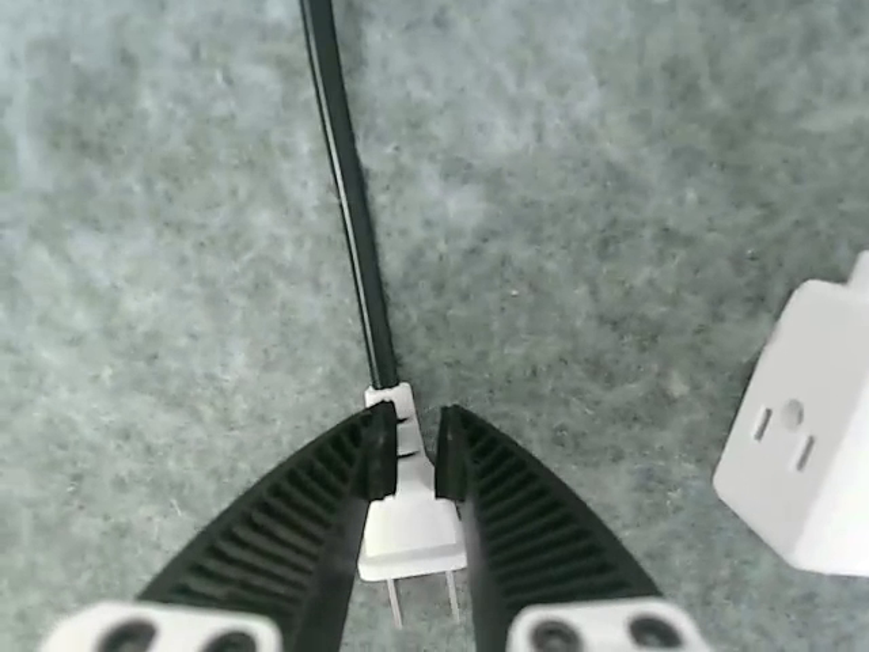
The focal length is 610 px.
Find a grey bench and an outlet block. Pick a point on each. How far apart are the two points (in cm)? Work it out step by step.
Grey bench: pixel (611, 205), depth: about 11.9 cm
Outlet block: pixel (800, 435), depth: about 11.3 cm
Difference across the image: about 5.5 cm
Depth difference = 11.9 - 11.3 = 0.6 cm
Distance = sqrt(difference across the image^2 + depth difference^2) = sqrt(5.5^2 + 0.6^2) = 5.5 cm
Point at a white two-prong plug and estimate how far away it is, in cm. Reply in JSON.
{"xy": [405, 531], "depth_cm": 12.7}
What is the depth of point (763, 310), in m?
0.13
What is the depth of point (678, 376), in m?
0.13
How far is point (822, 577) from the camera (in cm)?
14.5
